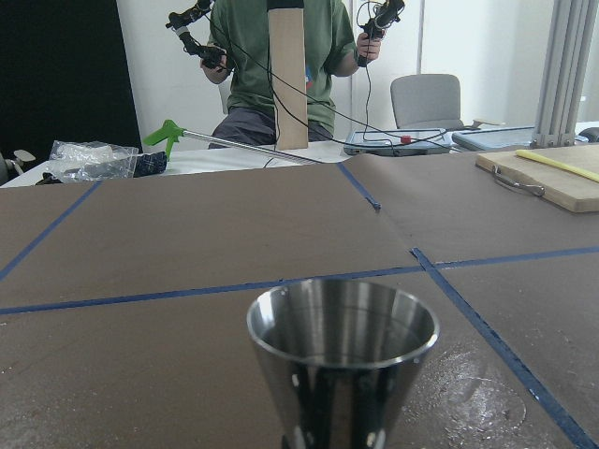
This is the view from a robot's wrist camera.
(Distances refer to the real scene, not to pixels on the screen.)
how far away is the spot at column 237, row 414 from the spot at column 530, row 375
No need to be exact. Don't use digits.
eighteen centimetres
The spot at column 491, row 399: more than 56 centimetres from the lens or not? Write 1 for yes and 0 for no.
0
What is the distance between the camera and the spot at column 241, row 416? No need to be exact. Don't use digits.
twenty-five centimetres
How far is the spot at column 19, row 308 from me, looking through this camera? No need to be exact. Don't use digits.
thirty-seven centimetres
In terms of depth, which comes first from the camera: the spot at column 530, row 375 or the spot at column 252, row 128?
the spot at column 530, row 375
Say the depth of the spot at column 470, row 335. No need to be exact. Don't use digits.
thirty centimetres
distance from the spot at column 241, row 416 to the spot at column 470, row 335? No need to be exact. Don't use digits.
sixteen centimetres
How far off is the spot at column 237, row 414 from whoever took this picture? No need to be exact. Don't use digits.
twenty-five centimetres
